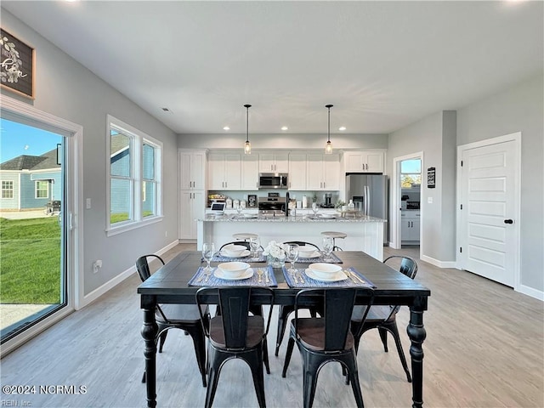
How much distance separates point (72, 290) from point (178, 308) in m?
1.79

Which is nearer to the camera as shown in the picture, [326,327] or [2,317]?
[326,327]

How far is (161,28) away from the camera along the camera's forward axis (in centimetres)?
232

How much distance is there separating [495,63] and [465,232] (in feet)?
8.54

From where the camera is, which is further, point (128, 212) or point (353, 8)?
point (128, 212)

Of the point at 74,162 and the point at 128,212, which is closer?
the point at 74,162

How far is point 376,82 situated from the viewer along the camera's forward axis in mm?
3426

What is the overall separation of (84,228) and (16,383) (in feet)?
5.20

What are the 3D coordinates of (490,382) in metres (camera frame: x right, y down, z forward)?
(1.51, 1.23, 1.83)

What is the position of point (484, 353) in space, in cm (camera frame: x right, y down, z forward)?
(173, 121, 216)

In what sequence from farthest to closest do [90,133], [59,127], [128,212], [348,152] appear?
[348,152] > [128,212] > [90,133] > [59,127]

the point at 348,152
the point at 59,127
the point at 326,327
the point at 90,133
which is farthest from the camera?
the point at 348,152

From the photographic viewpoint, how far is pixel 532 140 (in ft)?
10.9

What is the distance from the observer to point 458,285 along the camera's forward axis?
3.74 meters

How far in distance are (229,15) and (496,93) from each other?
3.91 metres

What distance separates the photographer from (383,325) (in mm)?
1784

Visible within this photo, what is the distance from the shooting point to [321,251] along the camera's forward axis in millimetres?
2303

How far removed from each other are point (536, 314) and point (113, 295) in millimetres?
4818

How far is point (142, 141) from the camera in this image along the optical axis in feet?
15.0

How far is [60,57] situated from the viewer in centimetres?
265

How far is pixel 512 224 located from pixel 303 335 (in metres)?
3.70

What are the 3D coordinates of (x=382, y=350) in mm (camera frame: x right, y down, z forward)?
(910, 1212, 2197)

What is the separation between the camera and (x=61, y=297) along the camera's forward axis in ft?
9.23
